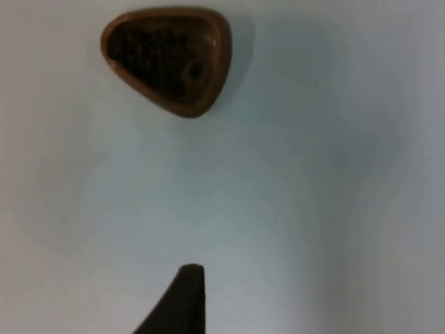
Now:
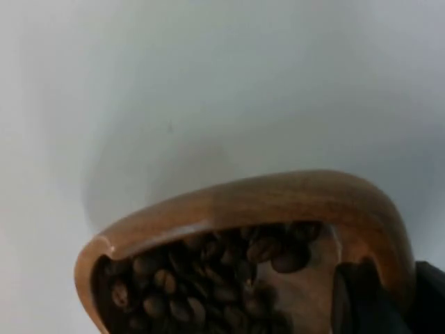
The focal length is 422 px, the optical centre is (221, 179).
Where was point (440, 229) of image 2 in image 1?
[283, 73]
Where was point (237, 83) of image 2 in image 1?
out of view
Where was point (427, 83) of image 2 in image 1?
out of view
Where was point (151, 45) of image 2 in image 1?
out of view
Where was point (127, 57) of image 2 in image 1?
out of view
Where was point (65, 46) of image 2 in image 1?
out of view
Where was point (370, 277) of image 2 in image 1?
on the gripper
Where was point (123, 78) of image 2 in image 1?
out of view
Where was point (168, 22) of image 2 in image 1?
out of view
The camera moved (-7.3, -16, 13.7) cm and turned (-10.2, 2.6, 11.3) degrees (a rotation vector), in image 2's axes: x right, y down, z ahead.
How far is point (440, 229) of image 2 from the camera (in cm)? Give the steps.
Match in image 1: (283, 73)
Lens distortion: small
Without the rotation = (283, 73) rotated by (10.2, -2.6, -11.3) degrees = (236, -19)
Parallax in y = -19 - 229 = -248 px
Pixels from centre = -19 - 179 = -198 px
Depth = (focal length * move down - pixels from centre * move ahead) / parallax = (422 * (-16) - (-198) * 13.7) / (-248) = (-6752 - (-2712.6)) / (-248) = -4039.4 / (-248) = 16.3 cm
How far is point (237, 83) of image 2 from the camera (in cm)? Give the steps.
Match in image 1: out of view, so can't triangulate
Depth by eye: about 15.2 cm
